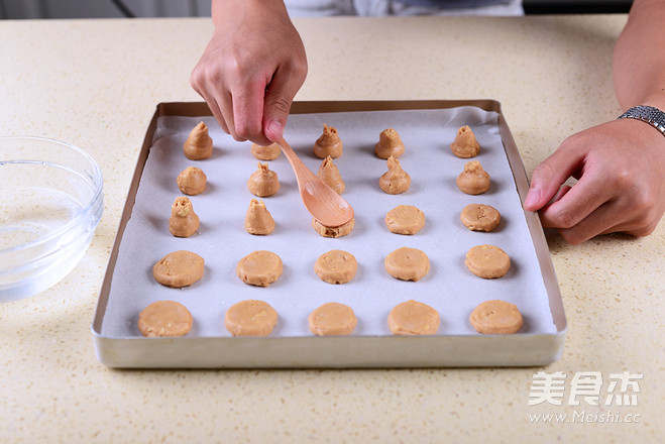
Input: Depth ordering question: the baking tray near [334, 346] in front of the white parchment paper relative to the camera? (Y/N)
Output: Y
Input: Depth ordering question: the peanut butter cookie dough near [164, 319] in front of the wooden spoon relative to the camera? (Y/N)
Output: Y
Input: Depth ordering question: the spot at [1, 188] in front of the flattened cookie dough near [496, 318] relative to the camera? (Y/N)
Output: N
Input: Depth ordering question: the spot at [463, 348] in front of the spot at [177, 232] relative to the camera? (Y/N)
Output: Y
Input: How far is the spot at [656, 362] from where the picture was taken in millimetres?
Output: 583 mm, roughly.
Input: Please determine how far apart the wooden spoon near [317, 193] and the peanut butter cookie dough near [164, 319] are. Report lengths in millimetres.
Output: Best guess: 160 mm.
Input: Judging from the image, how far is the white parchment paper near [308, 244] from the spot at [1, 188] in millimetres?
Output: Approximately 231 mm.
